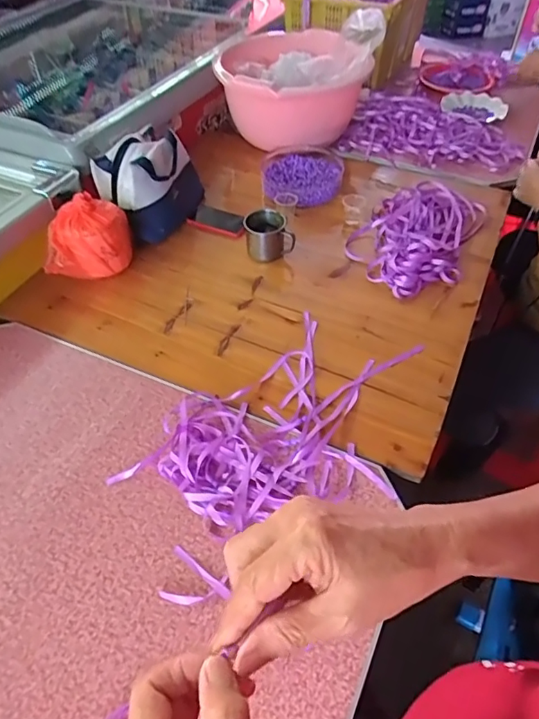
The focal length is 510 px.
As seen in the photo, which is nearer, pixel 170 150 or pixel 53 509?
pixel 53 509

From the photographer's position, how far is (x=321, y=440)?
0.755 meters

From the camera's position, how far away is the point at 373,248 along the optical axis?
41.67 inches

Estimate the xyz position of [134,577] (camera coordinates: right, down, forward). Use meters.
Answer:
(-0.172, 0.277, 0.645)

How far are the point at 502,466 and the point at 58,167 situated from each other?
1245mm

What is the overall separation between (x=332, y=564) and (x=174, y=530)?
0.461 m

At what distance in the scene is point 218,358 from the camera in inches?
34.79

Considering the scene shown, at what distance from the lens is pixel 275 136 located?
1.300 metres

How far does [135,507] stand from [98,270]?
1.651 feet

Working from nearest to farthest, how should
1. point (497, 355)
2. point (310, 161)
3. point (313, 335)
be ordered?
point (313, 335) < point (497, 355) < point (310, 161)

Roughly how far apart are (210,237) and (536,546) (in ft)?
3.015

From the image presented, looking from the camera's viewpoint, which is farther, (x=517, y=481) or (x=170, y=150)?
(x=517, y=481)

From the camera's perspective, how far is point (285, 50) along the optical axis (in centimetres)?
139.7

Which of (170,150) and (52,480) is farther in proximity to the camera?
(170,150)

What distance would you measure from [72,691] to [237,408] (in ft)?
1.362

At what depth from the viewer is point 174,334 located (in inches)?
36.22

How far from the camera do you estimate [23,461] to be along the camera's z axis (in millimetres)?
748

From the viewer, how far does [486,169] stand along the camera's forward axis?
4.009ft

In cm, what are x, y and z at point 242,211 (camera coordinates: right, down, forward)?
(-6.7, -37.0, 127.7)

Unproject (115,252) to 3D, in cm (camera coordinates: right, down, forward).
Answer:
(-30.1, -20.8, 99.2)

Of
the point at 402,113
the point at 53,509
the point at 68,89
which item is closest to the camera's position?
the point at 53,509

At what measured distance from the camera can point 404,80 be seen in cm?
158.8

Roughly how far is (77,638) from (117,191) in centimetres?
80.9
